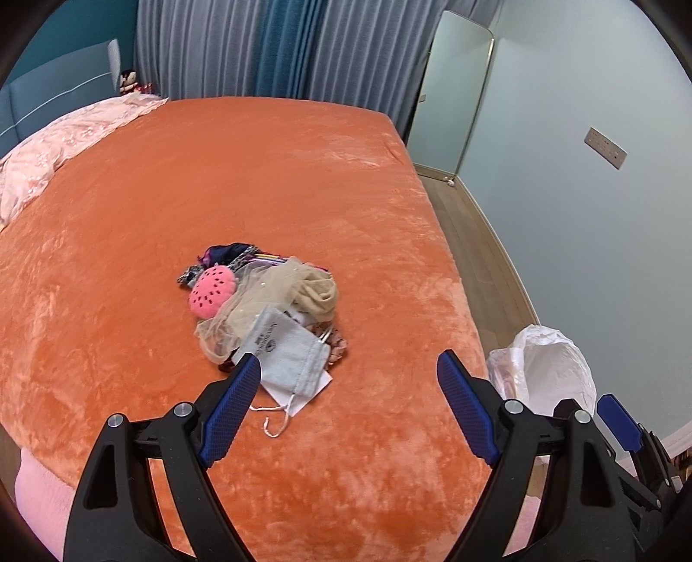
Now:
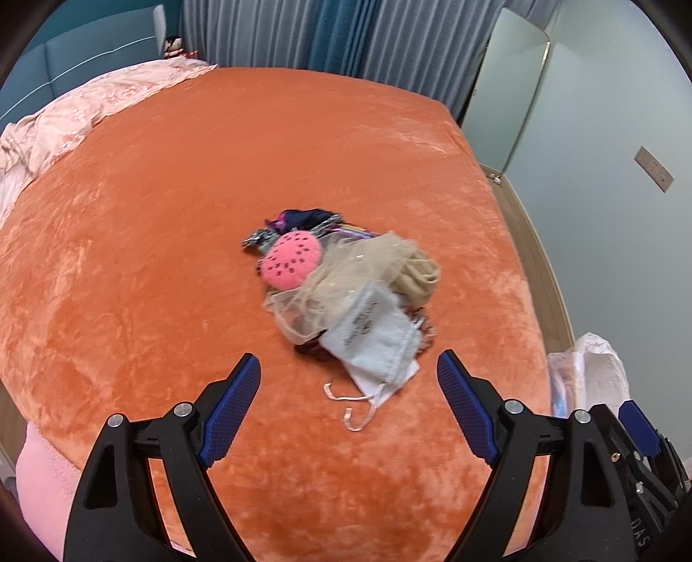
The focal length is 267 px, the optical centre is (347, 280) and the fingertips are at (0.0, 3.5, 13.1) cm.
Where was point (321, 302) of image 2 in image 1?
[234, 326]
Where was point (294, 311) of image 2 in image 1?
[216, 336]
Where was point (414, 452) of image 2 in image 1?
[332, 456]
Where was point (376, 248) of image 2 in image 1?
[279, 274]
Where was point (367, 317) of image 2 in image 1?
[268, 337]
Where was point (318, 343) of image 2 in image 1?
[232, 362]
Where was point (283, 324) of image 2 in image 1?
[205, 348]
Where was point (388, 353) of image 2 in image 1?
[294, 367]
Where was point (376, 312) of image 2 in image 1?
[277, 332]
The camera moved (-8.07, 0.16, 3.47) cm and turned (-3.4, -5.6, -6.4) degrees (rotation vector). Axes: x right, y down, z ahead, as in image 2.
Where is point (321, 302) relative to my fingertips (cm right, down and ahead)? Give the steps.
In image 1: (234, 326)
Lens distortion: too large to triangulate
Depth ≈ 25.3 cm
Right of the camera = (x - centre x) · depth / focal length = (321 - 347) · 25.3 / 267 = -2.5 cm
Down from the camera = (y - centre y) · depth / focal length = (302 - 280) · 25.3 / 267 = 2.1 cm
From the fingertips = (right, down, depth) - fingertips = (-2.5, 2.1, 25.3) - (0.0, 3.5, 13.1) = (-2.5, -1.4, 12.2) cm
Would the fingertips close on that exact spot? no
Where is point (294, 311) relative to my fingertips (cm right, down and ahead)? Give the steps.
In image 1: (216, 336)
Lens distortion: too large to triangulate
Depth ≈ 25.7 cm
Right of the camera = (x - centre x) · depth / focal length = (294 - 347) · 25.7 / 267 = -5.1 cm
Down from the camera = (y - centre y) · depth / focal length = (311 - 280) · 25.7 / 267 = 3.0 cm
From the fingertips = (right, down, depth) - fingertips = (-5.1, 3.0, 25.7) - (0.0, 3.5, 13.1) = (-5.1, -0.5, 12.6) cm
Would the fingertips close on that exact spot? no
